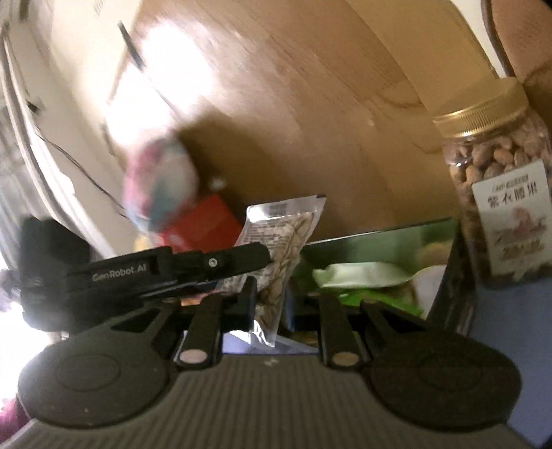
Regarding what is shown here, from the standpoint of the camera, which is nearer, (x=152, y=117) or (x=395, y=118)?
(x=395, y=118)

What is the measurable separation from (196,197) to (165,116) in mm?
165

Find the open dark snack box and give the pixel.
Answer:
[448,274]

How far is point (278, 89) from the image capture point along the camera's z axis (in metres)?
0.271

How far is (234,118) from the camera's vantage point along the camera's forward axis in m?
0.334

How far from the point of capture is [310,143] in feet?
0.987

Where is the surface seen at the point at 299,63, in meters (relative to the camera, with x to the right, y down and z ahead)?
(0.026, -0.173, 0.237)

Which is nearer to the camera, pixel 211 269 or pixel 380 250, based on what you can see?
pixel 211 269

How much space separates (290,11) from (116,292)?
28.3cm

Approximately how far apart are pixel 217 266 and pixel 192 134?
0.336 meters

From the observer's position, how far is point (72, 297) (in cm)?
9.7

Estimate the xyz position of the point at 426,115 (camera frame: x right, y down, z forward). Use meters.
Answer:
(0.151, -0.108, 0.208)

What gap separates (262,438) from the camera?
1.33 inches

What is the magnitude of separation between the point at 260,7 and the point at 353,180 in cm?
23.4

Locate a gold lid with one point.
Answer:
[482,112]

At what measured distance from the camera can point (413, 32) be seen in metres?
0.160

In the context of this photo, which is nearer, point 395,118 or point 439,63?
point 439,63

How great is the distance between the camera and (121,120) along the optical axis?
0.482m

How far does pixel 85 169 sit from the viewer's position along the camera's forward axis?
658mm
